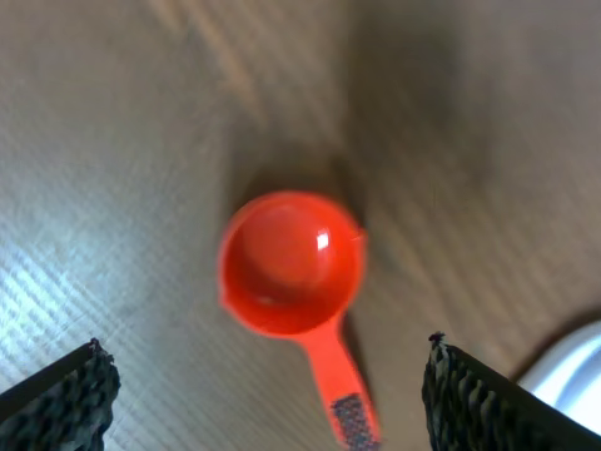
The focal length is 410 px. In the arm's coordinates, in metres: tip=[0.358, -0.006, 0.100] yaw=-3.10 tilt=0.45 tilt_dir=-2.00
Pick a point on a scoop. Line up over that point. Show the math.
Scoop: at (291, 263)
Where the gripper would land: (226, 291)
Offset right in the image ~ 0.032 m
Offset up in the image ~ 0.010 m
Image right, in the arm's axes = (cos(yaw), sin(yaw)) = (cos(-3.10), sin(-3.10)) = (-0.999, -0.042)
Image up, in the arm's axes = (-sin(yaw), cos(yaw)) = (0.042, -0.999)
Move = offset right * image right + offset up * image up = 0.032 * (-0.999, -0.042) + 0.010 * (0.042, -0.999) = (-0.032, -0.011) m
New position = tip + move = (0.358, -0.006) + (-0.032, -0.011) = (0.326, -0.017) m
Distance to move = sqrt((-0.032)**2 + (-0.011)**2) = 0.034 m
Lined up before moving (within 0.02 m)? 0.034 >= 0.02, so no
